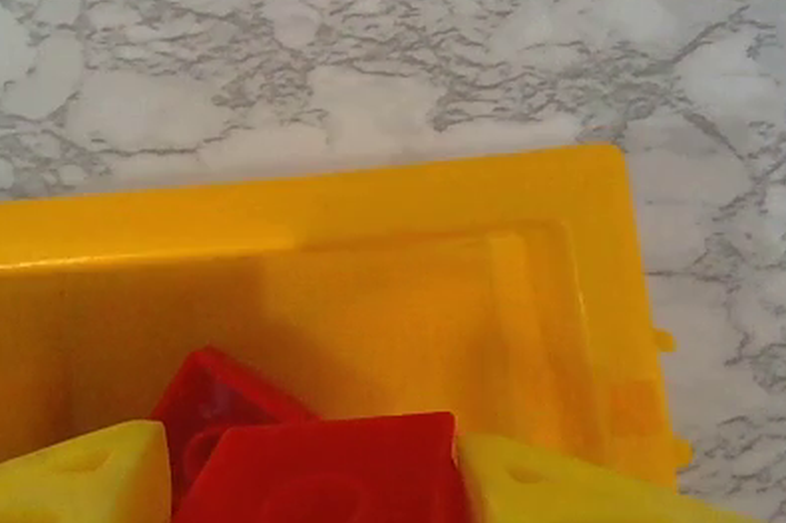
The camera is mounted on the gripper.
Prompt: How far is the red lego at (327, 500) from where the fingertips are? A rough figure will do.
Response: It measures 1 cm.

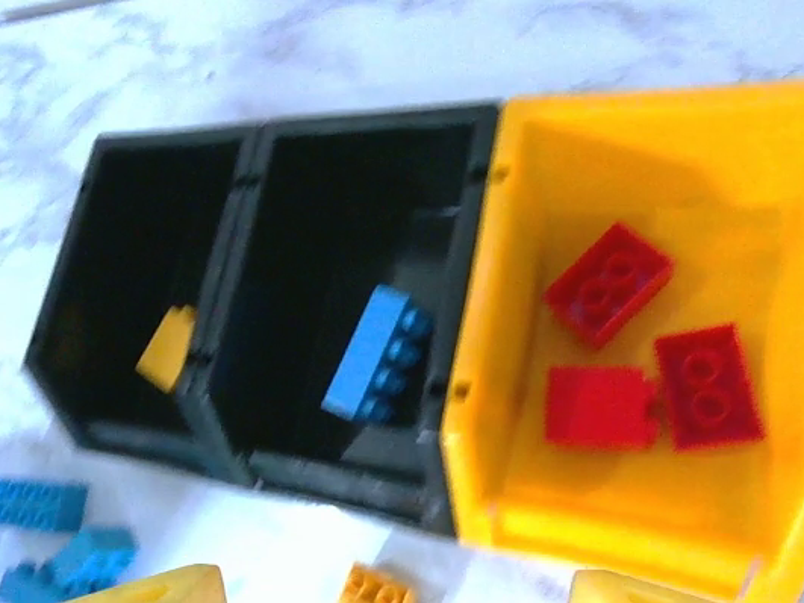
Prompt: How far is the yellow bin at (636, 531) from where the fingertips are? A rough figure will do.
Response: It measures 15 cm.

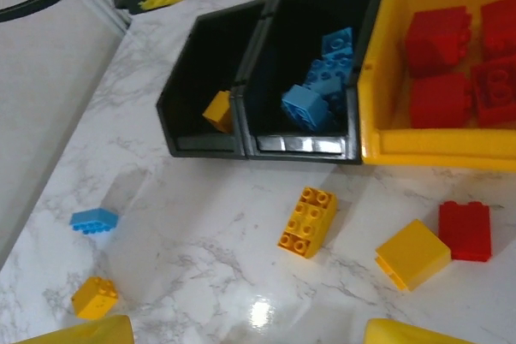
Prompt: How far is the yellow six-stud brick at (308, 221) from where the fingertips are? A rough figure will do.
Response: It measures 22 cm.

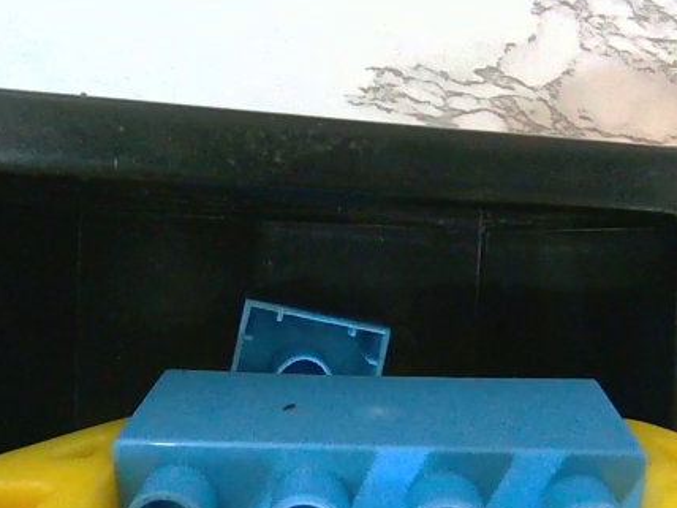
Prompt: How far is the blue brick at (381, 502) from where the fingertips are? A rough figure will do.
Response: It measures 2 cm.

